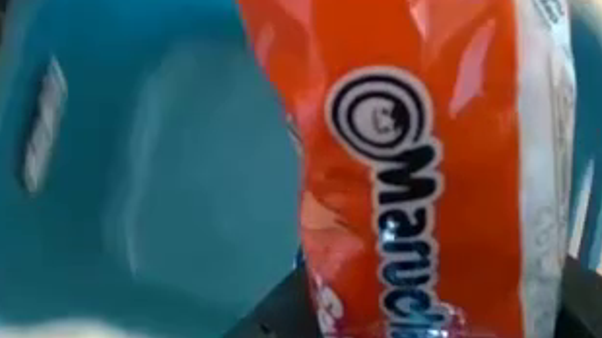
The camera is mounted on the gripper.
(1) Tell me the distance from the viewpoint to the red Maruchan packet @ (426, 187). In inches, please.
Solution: 2.4
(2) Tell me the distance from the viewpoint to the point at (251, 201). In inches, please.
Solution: 10.9
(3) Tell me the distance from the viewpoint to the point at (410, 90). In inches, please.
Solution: 2.2
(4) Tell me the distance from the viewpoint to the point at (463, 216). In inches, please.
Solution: 2.4
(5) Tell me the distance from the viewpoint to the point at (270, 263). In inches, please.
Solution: 10.6
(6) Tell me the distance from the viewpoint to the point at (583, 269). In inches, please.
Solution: 3.3
